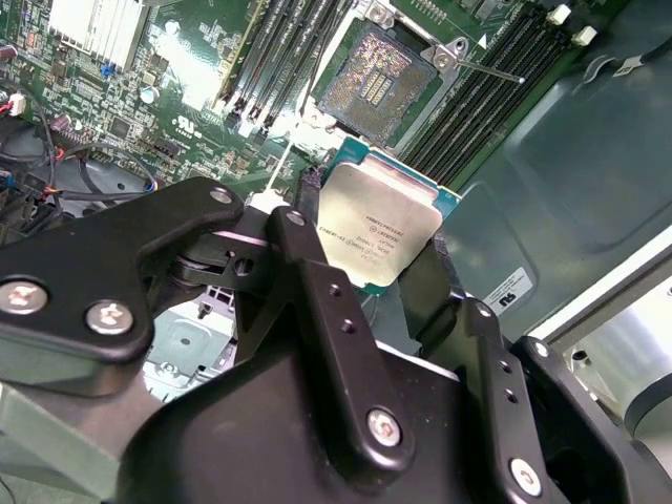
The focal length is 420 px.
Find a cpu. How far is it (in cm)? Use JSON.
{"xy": [381, 226], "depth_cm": 14.6}
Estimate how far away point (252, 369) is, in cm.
6.9
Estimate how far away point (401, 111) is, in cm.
26.5
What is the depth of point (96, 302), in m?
0.06
